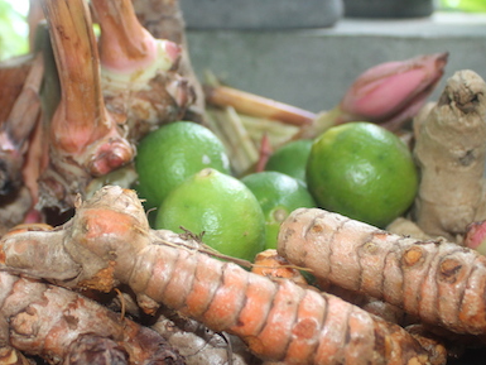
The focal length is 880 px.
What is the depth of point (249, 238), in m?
0.305
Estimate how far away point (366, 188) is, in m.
0.336
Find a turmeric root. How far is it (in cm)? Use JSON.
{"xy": [231, 299], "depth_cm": 25.9}
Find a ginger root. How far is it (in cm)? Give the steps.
Pixel: (452, 155)
Endpoints: (441, 236), (465, 71)
Size in pixels = sqrt((465 - 441)**2 + (236 - 71)**2) = 167 px
Actual size ~ 6.4 cm
Depth = focal length * actual size / size in pixels = 880 * 6.4 / 167 = 33.7 cm
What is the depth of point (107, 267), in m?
0.264
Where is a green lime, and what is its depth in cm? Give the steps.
Pixel: (362, 173)
Endpoints: (312, 148), (413, 197)
Size in pixels = sqrt((413 - 312)**2 + (197 - 148)**2) = 112 px
Actual size ~ 4.3 cm
Depth = focal length * actual size / size in pixels = 880 * 4.3 / 112 = 33.8 cm
